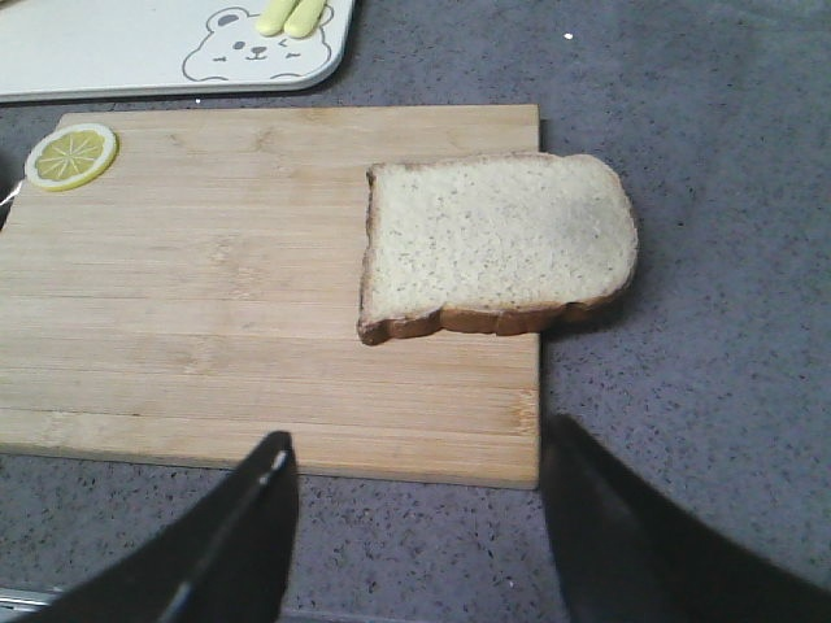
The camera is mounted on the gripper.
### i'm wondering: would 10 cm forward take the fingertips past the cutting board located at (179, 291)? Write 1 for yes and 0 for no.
0

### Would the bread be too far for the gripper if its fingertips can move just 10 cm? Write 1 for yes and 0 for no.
1

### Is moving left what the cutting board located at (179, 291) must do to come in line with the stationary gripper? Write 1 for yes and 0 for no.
0

